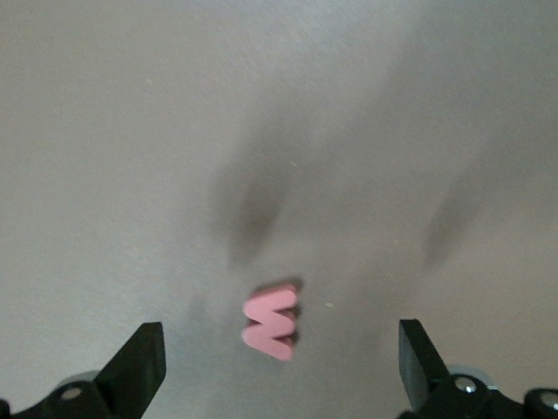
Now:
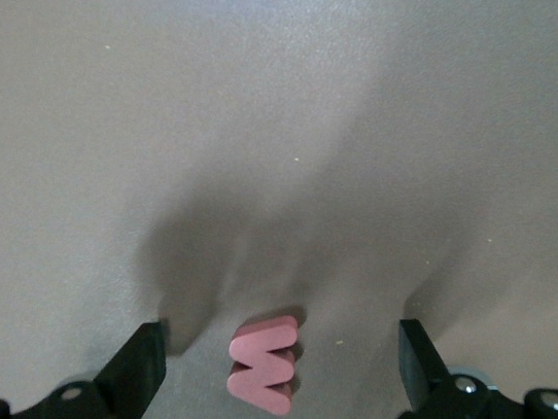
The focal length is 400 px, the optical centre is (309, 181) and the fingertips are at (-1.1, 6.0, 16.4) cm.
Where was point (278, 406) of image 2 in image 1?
[283, 353]
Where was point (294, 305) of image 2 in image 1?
[295, 275]
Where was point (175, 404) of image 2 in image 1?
[202, 352]
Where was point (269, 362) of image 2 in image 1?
[275, 319]
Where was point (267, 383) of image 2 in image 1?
[273, 336]
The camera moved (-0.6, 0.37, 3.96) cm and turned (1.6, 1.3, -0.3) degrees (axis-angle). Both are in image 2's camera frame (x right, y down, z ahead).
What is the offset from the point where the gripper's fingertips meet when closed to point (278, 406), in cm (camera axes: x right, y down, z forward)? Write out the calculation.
Same point in image 1: (283, 353)
Lens distortion: small
Without the rotation = (283, 353) rotated by (-1.6, -1.3, 0.3) degrees = (273, 367)
Parallax in y = 367 - 406 = -39 px
Pixels from centre = 367 - 181 = 186 px
Depth = (focal length * move down - pixels from centre * move ahead) / parallax = (400 * 0.37 - 186 * 3.96) / (-39) = (148 - 736.56) / (-39) = -588.56 / (-39) = 15.1 cm
Right of the camera = (x - centre x) * depth / focal length = (278 - 309) * 15.1 / 400 = -1.2 cm
Down from the camera = (y - centre y) * depth / focal length = (406 - 181) * 15.1 / 400 = 8.5 cm
From the fingertips = (right, down, depth) - fingertips = (-1.2, 8.5, 15.1) - (-1.1, 6.0, 16.4) = (-0.1, 2.5, -1.3) cm
Is that point where the fingertips would close? no
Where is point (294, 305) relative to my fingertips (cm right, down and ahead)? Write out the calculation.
Same point in image 1: (295, 275)
Lens distortion: small
Without the rotation = (295, 275) rotated by (-1.6, -1.3, 0.3) degrees = (285, 287)
Parallax in y = 287 - 305 = -18 px
Pixels from centre = 287 - 181 = 106 px
Depth = (focal length * move down - pixels from centre * move ahead) / parallax = (400 * 0.37 - 106 * 3.96) / (-18) = (148 - 419.76) / (-18) = -271.76 / (-18) = 15.1 cm
Right of the camera = (x - centre x) * depth / focal length = (294 - 309) * 15.1 / 400 = -0.6 cm
Down from the camera = (y - centre y) * depth / focal length = (305 - 181) * 15.1 / 400 = 4.7 cm
From the fingertips = (right, down, depth) - fingertips = (-0.6, 4.7, 15.1) - (-1.1, 6.0, 16.4) = (0.5, -1.3, -1.3) cm
Is that point where the fingertips would close? maybe
